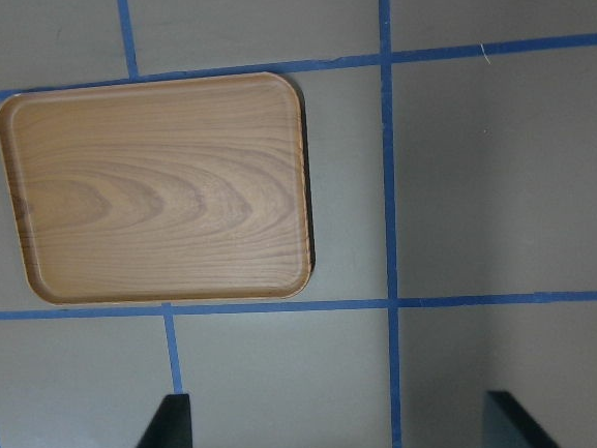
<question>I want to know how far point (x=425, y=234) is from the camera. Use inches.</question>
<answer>~18.5 in</answer>
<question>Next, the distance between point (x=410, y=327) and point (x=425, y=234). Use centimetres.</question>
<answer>~10.0 cm</answer>
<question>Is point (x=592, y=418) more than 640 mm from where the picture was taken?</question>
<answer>no</answer>
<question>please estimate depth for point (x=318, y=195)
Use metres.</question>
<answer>~0.472 m</answer>
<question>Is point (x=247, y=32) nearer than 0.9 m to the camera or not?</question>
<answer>yes</answer>
